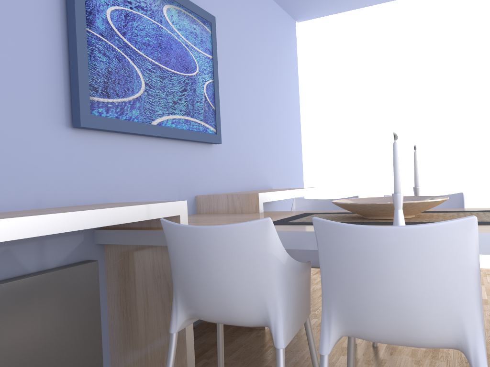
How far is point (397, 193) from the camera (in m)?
1.500
